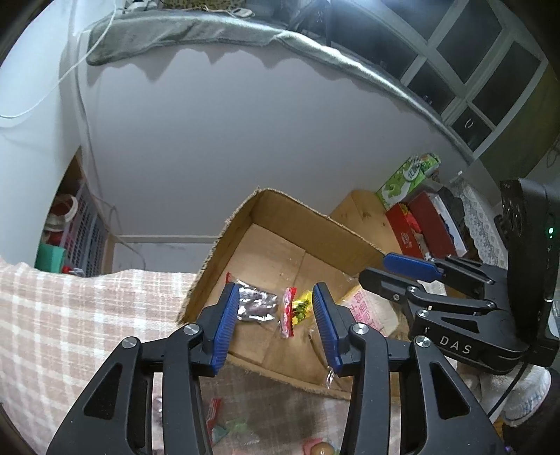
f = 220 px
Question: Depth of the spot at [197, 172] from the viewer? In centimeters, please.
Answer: 60.1

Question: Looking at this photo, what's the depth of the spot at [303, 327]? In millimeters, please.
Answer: 223

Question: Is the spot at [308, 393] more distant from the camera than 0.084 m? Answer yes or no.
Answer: yes

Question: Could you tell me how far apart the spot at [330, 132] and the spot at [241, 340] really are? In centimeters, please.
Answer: 57.5

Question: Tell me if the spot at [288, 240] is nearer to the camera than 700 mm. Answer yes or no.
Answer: yes

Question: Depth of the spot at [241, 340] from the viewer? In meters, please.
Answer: 0.193

